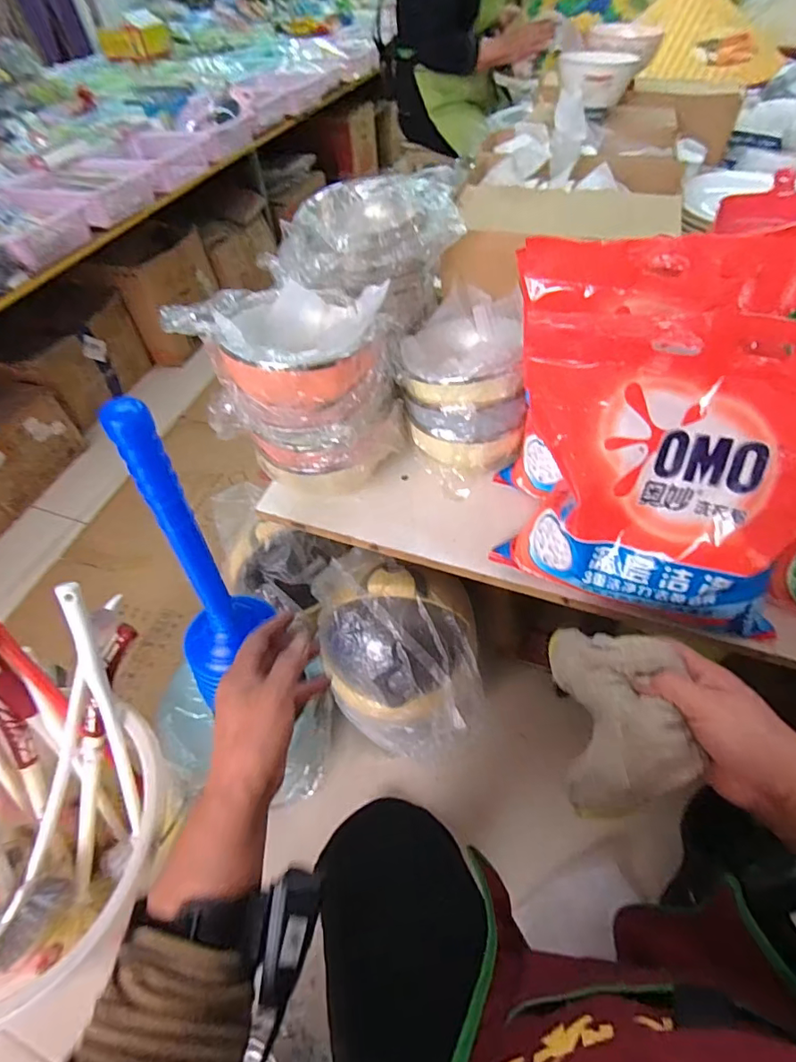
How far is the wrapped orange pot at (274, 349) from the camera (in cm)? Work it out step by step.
Endpoints: (162, 328), (386, 321)
Physical size: about 24.3 cm
Size in the image = sqrt((386 - 162)^2 + (328 - 321)^2) = 224 px
Focal length: about 510 px
Distance = focal length * physical size / size in the image = 510 * 24.3 / 224 = 55.3 cm
